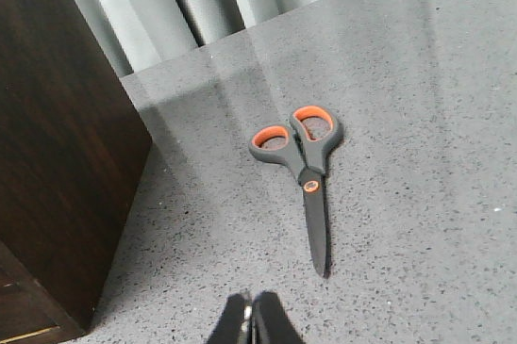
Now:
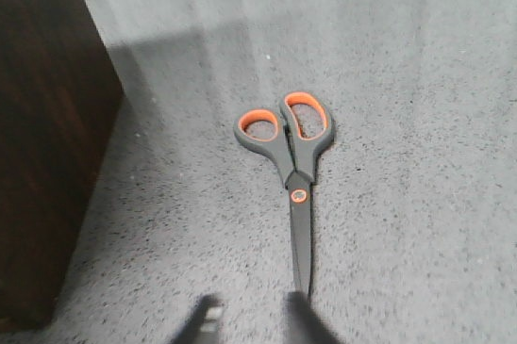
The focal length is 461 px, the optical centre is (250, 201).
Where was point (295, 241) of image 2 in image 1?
[311, 224]
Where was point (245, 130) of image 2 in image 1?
[260, 146]
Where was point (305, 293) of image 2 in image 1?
[322, 266]
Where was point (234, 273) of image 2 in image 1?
[255, 262]
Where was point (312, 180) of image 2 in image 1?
[323, 172]
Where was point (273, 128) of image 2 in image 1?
[284, 140]
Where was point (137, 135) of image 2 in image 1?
[164, 170]
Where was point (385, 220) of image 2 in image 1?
[397, 193]
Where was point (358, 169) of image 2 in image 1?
[367, 157]
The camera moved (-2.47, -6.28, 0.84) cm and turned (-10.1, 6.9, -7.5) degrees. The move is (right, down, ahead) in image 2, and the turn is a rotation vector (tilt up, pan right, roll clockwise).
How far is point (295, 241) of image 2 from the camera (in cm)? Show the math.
Same point in image 1: (311, 224)
Lens distortion: small
Without the rotation = (311, 224) rotated by (10.1, -6.9, 7.5) degrees = (257, 147)
Parallax in y = 147 − 241 = -94 px
Pixels from centre = 147 − 201 = -54 px
Depth = (focal length × move down − pixels from centre × move ahead) ÷ parallax = (461 × (-6.28) − (-54) × 0.84) ÷ (-94) = (-2895.08 − (-45.36)) ÷ (-94) = -2849.72 ÷ (-94) = 30.3 cm
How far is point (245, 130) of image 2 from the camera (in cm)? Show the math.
Same point in image 1: (260, 146)
Lens distortion: small
Without the rotation = (260, 146) rotated by (10.1, -6.9, 7.5) degrees = (217, 59)
Parallax in y = 59 − 130 = -71 px
Pixels from centre = 59 − 201 = -142 px
Depth = (focal length × move down − pixels from centre × move ahead) ÷ parallax = (461 × (-6.28) − (-142) × 0.84) ÷ (-71) = (-2895.08 − (-119.28)) ÷ (-71) = -2775.8 ÷ (-71) = 39.1 cm
